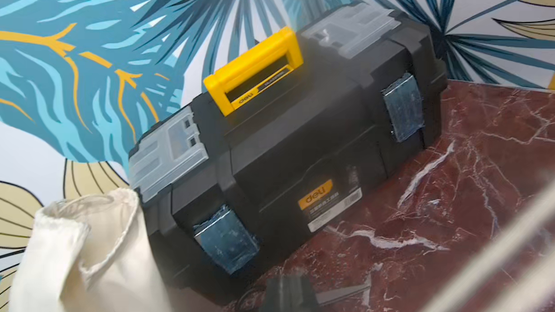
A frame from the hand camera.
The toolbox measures twenty-four centimetres across.
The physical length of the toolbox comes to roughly thirty-eight centimetres.
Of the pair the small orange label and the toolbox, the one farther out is the small orange label.
